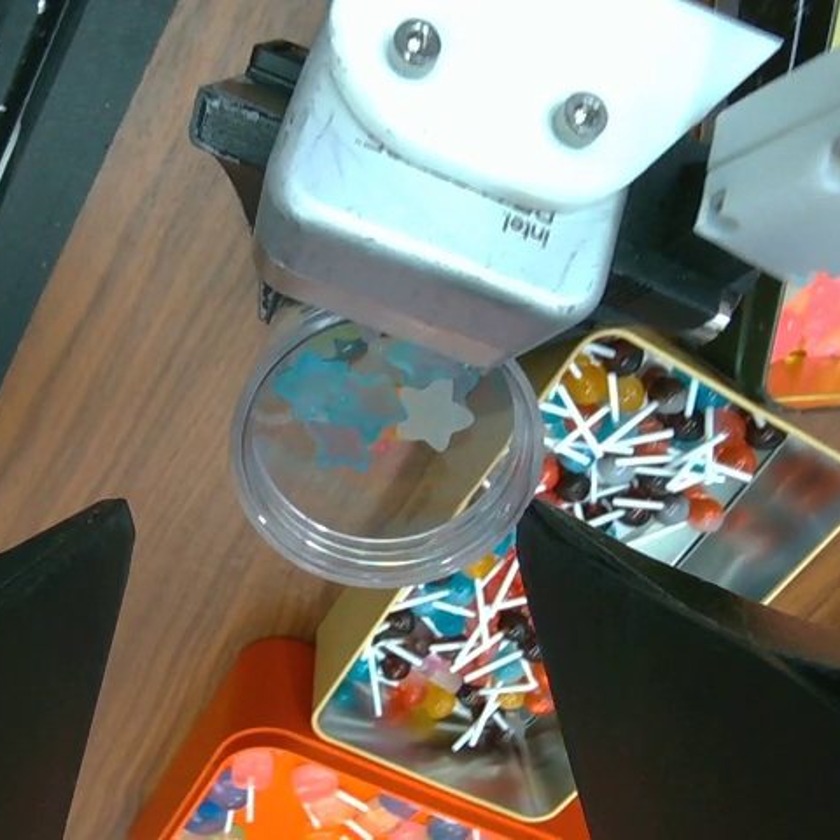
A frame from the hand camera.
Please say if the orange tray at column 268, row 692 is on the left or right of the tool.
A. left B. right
A
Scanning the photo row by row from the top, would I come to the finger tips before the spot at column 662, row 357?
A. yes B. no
B
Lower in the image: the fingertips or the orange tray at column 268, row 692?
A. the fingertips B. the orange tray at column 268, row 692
B
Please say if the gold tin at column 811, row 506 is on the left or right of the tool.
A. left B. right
B
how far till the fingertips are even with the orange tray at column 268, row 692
1.7 cm
